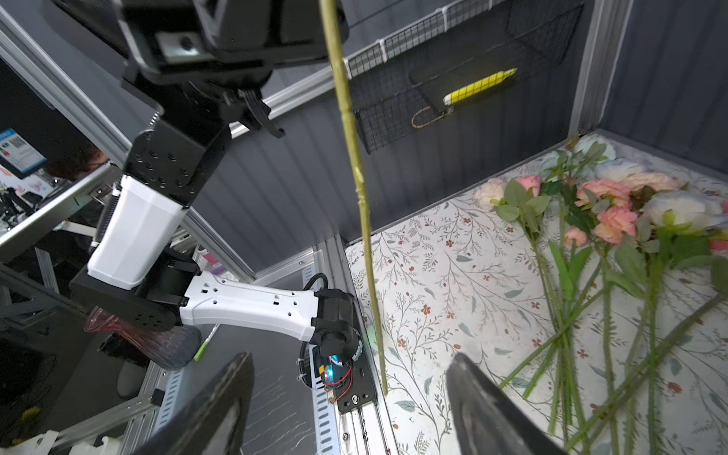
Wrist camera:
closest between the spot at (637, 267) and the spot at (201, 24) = spot at (201, 24)
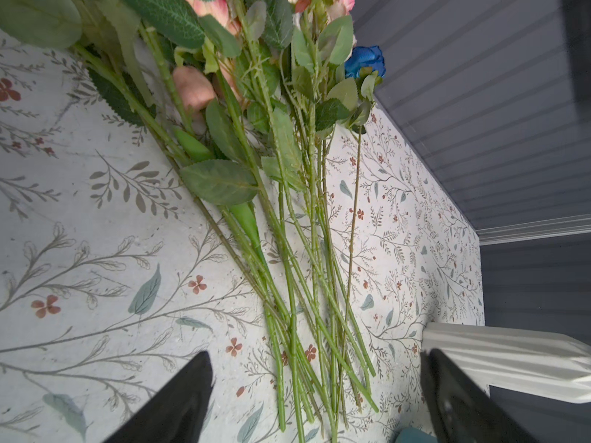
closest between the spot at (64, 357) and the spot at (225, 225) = spot at (64, 357)
